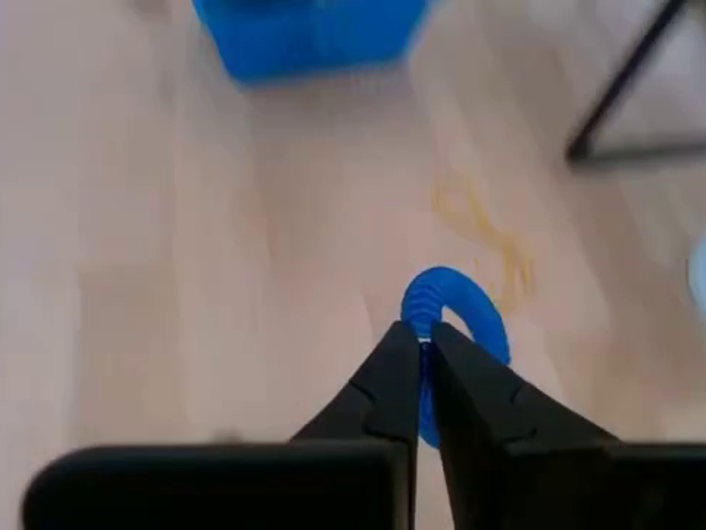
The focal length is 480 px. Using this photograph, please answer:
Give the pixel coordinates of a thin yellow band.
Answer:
(484, 228)

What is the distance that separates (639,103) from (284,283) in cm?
30.5

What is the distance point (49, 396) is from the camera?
0.727 feet

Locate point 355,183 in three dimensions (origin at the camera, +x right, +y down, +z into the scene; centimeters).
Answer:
(0.2, -5.0, 29.2)

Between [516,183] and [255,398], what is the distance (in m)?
0.206

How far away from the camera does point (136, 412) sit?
8.70 inches

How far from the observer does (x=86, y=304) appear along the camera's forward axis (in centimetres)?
24.2

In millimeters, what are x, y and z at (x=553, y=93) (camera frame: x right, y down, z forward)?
(151, -128, 348)

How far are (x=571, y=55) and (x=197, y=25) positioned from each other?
286 millimetres

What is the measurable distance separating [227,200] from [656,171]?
0.952 ft

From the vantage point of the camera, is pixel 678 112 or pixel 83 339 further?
pixel 678 112

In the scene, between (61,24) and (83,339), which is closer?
(83,339)

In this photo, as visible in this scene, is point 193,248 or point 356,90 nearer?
point 193,248

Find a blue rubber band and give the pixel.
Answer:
(450,318)

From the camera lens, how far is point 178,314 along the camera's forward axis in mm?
244

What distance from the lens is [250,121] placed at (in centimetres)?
30.6

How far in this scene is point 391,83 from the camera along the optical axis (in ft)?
1.099

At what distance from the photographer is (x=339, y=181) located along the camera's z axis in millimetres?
291

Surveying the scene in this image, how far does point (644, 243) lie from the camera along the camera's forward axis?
292mm
